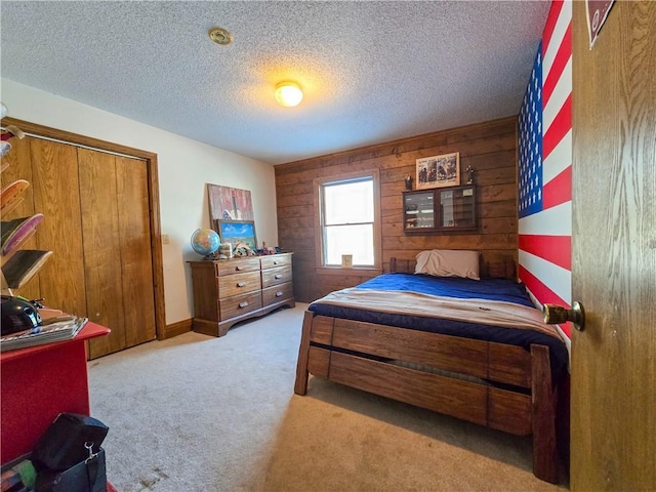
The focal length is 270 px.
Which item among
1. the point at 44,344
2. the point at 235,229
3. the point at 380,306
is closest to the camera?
the point at 44,344

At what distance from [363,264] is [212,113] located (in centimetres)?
259

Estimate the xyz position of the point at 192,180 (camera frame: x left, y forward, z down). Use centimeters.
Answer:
(166, 335, -80)

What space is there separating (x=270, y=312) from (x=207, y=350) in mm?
1195

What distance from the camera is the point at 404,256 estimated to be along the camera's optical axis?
359cm

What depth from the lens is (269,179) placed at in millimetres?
4496

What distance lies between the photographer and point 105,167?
2.64 metres

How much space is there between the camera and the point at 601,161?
54 cm

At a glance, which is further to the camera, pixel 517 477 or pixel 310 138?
pixel 310 138

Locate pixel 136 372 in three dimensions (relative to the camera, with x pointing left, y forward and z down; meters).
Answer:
(1.58, 2.26, 1.04)

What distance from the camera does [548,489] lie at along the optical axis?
1147mm

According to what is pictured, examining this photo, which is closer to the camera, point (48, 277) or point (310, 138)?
point (48, 277)

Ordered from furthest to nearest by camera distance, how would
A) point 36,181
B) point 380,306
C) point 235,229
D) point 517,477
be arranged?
point 235,229 > point 36,181 > point 380,306 > point 517,477

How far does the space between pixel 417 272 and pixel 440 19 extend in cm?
235

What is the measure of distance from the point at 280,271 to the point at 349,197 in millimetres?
1482

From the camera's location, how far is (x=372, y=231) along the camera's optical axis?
3859 mm

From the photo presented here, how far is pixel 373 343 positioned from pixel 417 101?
221cm

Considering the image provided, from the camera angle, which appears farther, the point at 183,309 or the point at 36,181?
the point at 183,309

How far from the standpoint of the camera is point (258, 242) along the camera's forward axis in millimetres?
4242

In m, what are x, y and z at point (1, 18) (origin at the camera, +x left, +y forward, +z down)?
(1.77, 1.49, -1.23)

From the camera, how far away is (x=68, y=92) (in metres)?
2.25

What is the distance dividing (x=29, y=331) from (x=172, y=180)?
273 cm

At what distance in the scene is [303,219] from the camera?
14.3ft
